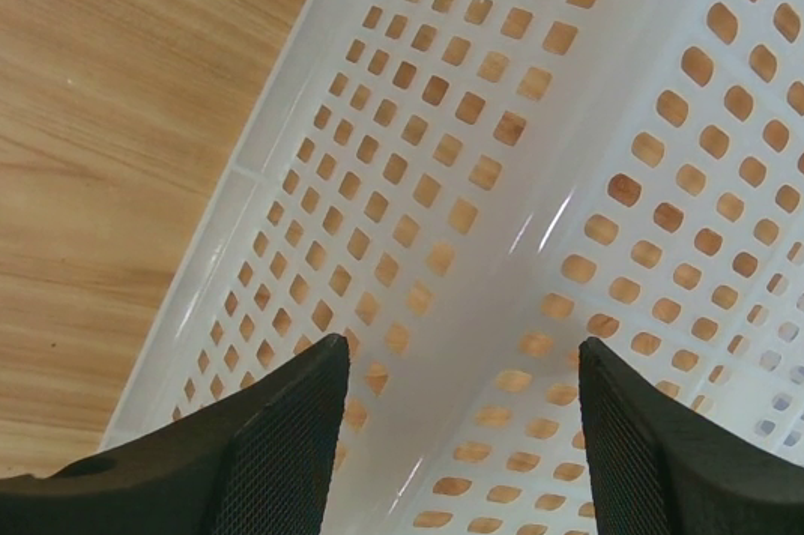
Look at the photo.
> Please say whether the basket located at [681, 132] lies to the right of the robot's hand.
Yep.
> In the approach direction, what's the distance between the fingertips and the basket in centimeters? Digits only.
2.7
